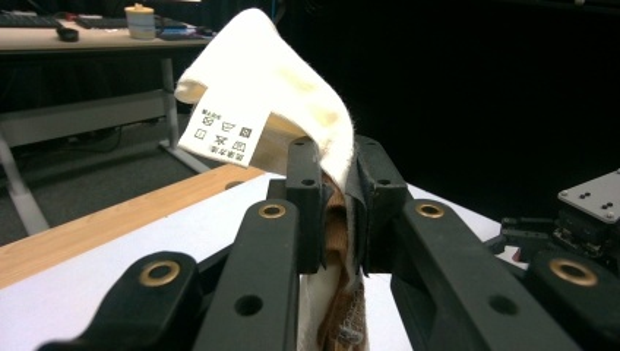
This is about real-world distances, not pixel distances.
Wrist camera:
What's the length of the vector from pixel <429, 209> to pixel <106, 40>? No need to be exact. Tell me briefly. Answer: I'd say 133 cm.
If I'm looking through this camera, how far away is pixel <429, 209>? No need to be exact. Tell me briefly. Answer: Depth: 8 cm.
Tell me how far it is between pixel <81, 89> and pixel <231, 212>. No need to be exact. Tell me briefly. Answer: Best guess: 164 cm.
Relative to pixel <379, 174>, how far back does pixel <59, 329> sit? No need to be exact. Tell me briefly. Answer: Pixel <59, 329> is farther by 22 cm.
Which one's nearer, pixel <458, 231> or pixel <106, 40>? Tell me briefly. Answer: Closer: pixel <458, 231>
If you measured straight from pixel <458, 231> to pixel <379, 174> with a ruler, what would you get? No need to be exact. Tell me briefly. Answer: The distance is about 3 cm.
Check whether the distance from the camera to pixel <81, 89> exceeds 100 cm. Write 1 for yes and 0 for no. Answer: 1
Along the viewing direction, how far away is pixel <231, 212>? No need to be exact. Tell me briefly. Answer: About 50 cm.
